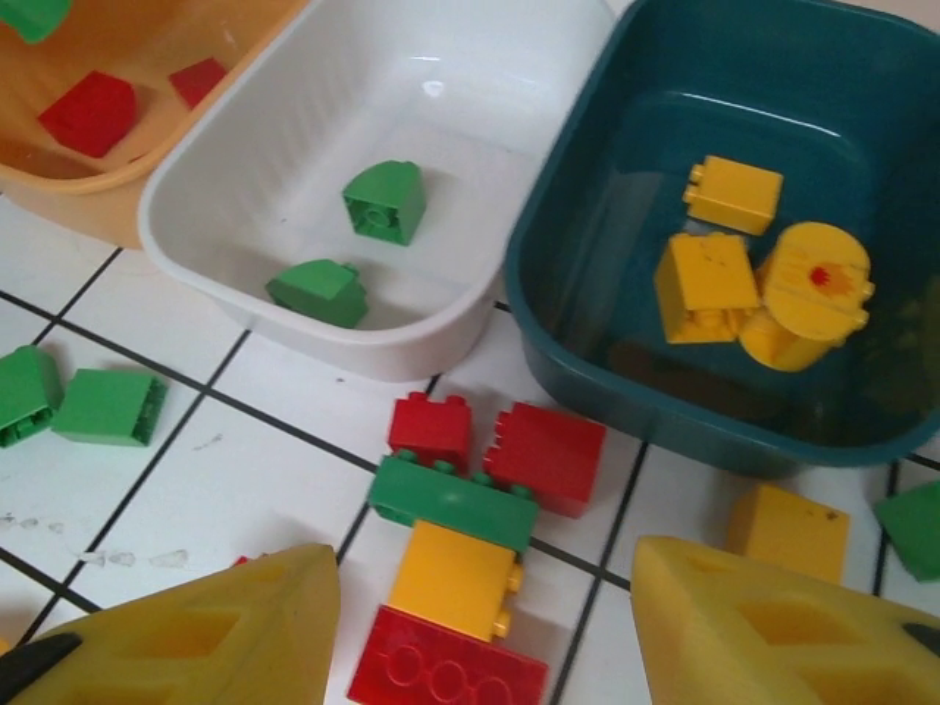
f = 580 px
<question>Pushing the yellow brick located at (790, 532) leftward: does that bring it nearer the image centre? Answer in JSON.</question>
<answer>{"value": "yes"}</answer>
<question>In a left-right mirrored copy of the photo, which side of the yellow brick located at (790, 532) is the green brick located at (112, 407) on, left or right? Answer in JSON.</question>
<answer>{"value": "right"}</answer>
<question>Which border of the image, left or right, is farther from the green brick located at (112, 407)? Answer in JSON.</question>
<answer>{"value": "right"}</answer>
